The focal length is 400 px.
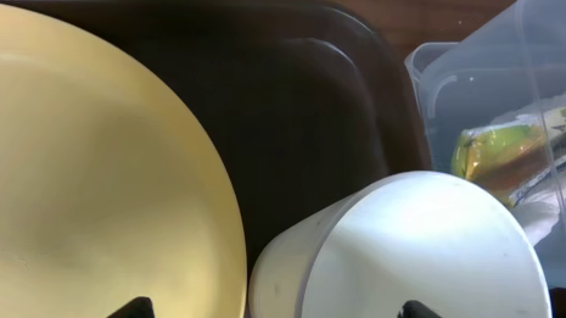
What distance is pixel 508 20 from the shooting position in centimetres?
16.0

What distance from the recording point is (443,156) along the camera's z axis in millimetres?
199

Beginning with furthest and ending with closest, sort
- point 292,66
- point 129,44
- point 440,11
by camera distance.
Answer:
point 440,11 > point 292,66 > point 129,44

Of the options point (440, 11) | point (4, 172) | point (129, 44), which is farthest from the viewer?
point (440, 11)

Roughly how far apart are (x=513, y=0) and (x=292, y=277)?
0.852 ft

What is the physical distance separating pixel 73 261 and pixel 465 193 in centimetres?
13.6

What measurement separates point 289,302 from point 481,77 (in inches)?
6.09

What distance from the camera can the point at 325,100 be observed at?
198 millimetres

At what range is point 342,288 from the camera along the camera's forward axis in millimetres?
178

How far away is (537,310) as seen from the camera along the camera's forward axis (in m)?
0.11

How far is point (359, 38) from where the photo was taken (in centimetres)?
20.4

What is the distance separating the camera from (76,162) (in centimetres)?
15.2

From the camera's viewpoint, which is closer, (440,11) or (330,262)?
(330,262)

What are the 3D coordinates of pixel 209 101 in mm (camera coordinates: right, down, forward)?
(-33, -25, 178)

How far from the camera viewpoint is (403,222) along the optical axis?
0.13m

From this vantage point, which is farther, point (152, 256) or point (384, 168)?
point (384, 168)

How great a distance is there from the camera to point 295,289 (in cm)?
9.0

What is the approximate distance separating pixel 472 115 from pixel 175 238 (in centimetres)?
15.4

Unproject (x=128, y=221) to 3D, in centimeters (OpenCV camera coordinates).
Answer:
(-6.1, 2.4, 15.3)

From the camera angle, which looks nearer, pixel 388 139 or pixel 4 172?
pixel 4 172

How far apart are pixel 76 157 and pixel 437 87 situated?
0.18 m

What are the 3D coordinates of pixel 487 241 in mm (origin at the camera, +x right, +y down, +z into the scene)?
(60, 24, 115)

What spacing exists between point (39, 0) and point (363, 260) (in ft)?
0.58
